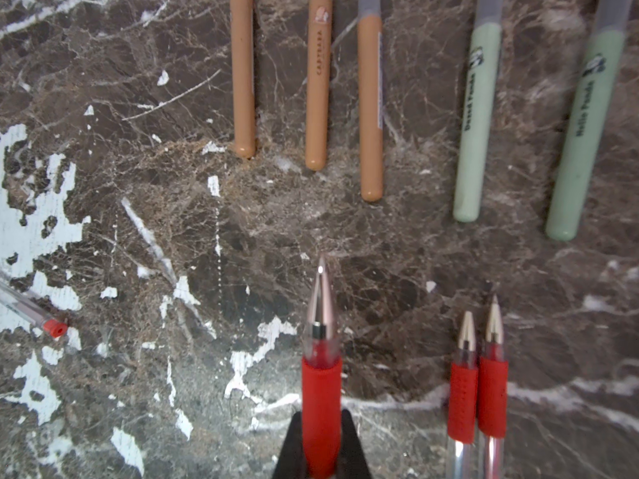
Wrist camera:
distant one of the spot at pixel <164, 199>, the spot at pixel <451, 407> = the spot at pixel <164, 199>
deeper object, the spot at pixel <89, 126> vs the spot at pixel <377, 342> = the spot at pixel <89, 126>
depth at the spot at pixel <403, 352> = 134 mm
distance camera to the spot at pixel <509, 389> = 126 mm
depth of the spot at pixel <431, 282> = 133 mm
spatial distance the spot at pixel <377, 342> to the spot at pixel <509, 389> = 60 mm
